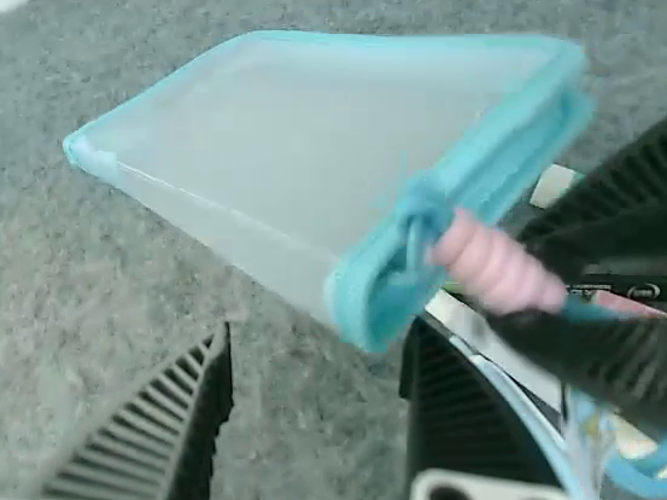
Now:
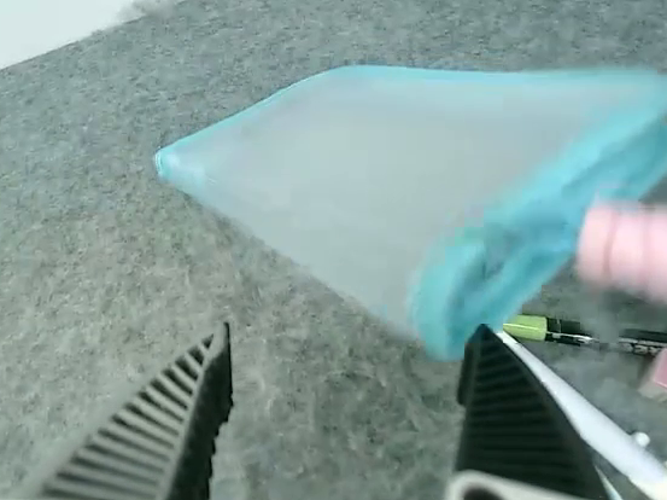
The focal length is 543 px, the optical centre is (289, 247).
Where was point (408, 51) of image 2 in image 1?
[327, 6]
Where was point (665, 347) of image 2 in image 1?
[599, 288]
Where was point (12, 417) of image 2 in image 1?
out of view
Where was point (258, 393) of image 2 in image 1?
hidden
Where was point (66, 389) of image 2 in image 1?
[5, 403]
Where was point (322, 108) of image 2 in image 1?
[242, 76]
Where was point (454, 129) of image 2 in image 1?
[376, 87]
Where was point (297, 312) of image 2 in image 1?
[236, 293]
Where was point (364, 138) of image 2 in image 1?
[287, 105]
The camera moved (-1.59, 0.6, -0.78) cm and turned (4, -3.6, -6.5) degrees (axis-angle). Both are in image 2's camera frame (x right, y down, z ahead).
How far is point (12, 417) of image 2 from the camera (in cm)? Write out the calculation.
Match in image 1: out of view, so can't triangulate
Depth ≈ 25.0 cm
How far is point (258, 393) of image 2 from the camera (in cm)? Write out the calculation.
Match in image 1: hidden, so can't triangulate
Depth ≈ 23.9 cm
